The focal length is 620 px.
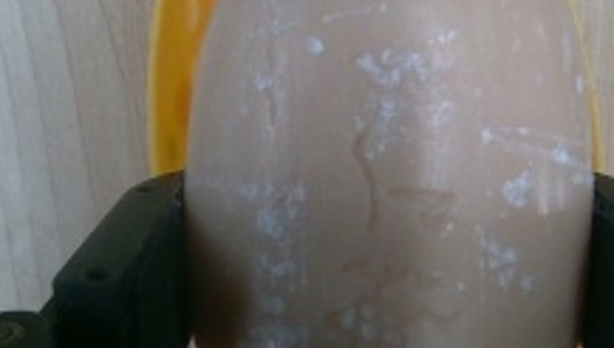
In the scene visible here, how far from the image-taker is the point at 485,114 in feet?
0.239

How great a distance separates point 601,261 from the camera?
0.082 meters

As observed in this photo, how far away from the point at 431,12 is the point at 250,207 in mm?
32

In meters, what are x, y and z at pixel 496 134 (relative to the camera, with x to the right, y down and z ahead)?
(0.023, -0.005, 0.073)

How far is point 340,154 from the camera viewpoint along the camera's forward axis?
0.072 meters

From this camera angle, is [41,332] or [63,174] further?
[63,174]

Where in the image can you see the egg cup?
[199, 26]

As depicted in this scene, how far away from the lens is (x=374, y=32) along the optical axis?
2.83 inches

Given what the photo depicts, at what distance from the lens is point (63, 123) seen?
161 mm

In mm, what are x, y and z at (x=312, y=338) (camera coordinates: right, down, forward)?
(1, 20, 76)

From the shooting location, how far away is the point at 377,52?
0.235 feet

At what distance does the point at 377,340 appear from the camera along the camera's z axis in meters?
0.074

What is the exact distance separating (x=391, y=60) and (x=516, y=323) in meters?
0.037

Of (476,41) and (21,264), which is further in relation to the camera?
(21,264)

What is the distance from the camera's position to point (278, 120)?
74 mm

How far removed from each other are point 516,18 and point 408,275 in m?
0.035
